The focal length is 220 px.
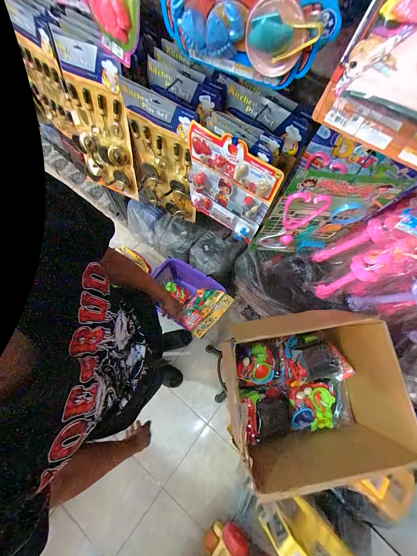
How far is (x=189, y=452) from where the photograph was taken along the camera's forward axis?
1.469 m

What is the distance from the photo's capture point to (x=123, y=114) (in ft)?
2.503

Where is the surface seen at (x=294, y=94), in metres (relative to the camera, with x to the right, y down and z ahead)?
(0.257, -0.550, 0.668)

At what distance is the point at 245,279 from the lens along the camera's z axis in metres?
1.322

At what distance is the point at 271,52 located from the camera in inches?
13.55

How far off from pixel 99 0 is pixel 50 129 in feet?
5.149

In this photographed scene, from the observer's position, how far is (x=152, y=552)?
121.0cm

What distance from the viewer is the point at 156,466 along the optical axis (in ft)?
4.584

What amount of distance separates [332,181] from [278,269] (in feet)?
2.521

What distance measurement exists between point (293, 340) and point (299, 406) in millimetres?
224

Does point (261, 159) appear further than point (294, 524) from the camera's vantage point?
No

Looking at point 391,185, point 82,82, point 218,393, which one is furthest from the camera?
point 218,393

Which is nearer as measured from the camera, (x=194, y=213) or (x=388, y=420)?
(x=388, y=420)

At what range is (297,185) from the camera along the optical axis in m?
0.546

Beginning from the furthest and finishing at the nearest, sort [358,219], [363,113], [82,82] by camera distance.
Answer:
1. [82,82]
2. [358,219]
3. [363,113]

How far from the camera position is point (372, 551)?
1077 mm

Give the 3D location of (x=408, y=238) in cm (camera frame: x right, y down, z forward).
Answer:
(49.3, -9.7, 55.0)

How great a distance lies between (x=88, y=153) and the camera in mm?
926

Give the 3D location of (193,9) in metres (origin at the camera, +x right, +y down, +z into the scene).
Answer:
(-0.024, -0.415, 0.343)

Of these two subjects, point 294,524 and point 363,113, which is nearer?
point 363,113

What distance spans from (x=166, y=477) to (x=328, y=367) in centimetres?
127.5

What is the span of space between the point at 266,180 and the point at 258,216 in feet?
0.539

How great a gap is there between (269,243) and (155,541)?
1732 mm
